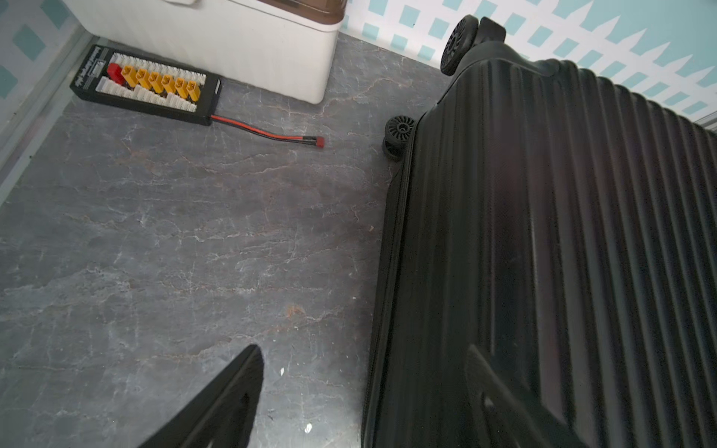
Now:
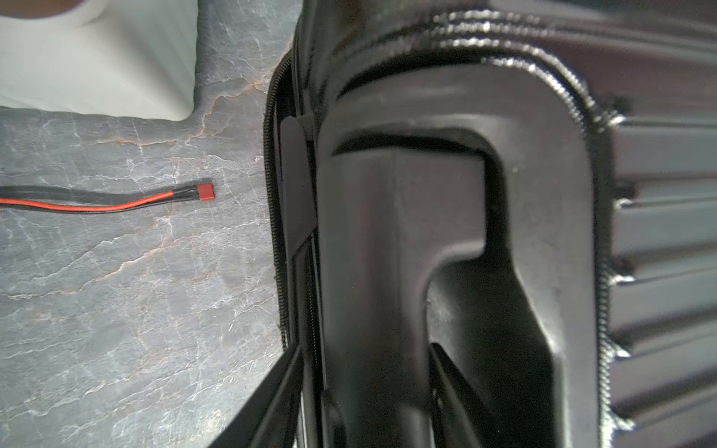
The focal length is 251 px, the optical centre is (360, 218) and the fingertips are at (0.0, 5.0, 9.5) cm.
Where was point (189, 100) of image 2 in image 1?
[323, 93]
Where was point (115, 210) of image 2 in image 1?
[273, 137]
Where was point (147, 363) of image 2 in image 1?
[266, 229]
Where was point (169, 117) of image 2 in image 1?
[311, 99]
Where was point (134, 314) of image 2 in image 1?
[266, 198]
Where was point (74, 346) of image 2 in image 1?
[229, 206]
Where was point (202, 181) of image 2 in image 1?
[318, 137]
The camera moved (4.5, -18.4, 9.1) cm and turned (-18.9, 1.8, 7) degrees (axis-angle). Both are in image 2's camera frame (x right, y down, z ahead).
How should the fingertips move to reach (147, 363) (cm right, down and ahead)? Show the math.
Match in image 1: (266, 229)
Lens distortion: small
Without the rotation = (266, 229) rotated by (18.9, -1.8, -7) degrees = (250, 157)
Disparity in y = 157 - 363 = -206 px
Pixels from centre = 157 - 218 = -61 px
Depth = (focal length * move down - pixels from centre * move ahead) / disparity = (251 * (-18.4) - (-61) * 9.1) / (-206) = (-4618.4 - (-555.1)) / (-206) = -4063.3 / (-206) = 19.7 cm
Right of the camera ≈ -16.8 cm
Down from the camera ≈ 10.7 cm
From the fingertips = (right, down, depth) - fingertips = (-16.8, 10.7, 19.7) - (0.0, 5.0, 9.5) = (-16.8, 5.7, 10.2) cm
If I closed now, would that point be between the fingertips? no
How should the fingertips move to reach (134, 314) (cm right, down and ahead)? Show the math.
Match in image 1: (266, 198)
Lens distortion: small
Without the rotation = (266, 198) rotated by (18.9, -1.8, -7) degrees = (242, 122)
Disparity in y = 122 - 314 = -192 px
Pixels from centre = 122 - 218 = -96 px
Depth = (focal length * move down - pixels from centre * move ahead) / disparity = (251 * (-18.4) - (-96) * 9.1) / (-192) = (-4618.4 - (-873.6)) / (-192) = -3744.8 / (-192) = 19.5 cm
Right of the camera ≈ -17.6 cm
Down from the camera ≈ 7.0 cm
From the fingertips = (right, down, depth) - fingertips = (-17.6, 7.0, 19.5) - (0.0, 5.0, 9.5) = (-17.6, 2.0, 10.0) cm
If I closed now, would that point be between the fingertips? no
